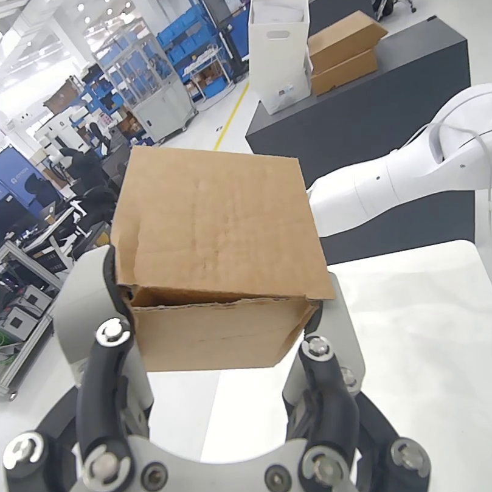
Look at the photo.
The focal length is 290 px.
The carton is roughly 7.8 cm across.
